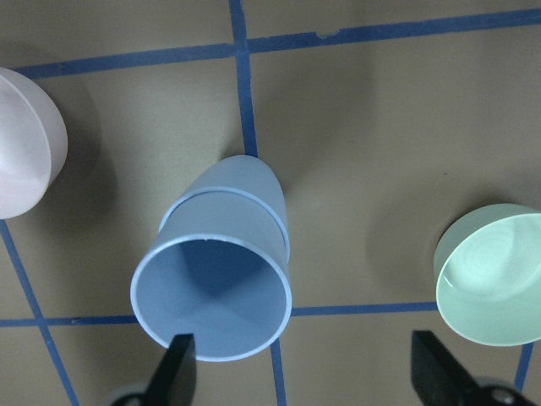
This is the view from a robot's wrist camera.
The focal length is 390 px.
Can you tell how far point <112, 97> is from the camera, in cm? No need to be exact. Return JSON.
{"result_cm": 30}
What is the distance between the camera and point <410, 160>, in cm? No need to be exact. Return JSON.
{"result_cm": 31}
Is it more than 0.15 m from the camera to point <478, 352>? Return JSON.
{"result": true}
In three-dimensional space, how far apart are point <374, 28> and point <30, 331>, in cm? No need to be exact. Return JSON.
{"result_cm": 43}
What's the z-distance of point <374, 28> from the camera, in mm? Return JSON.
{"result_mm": 273}
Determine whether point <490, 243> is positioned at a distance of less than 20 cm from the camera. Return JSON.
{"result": false}
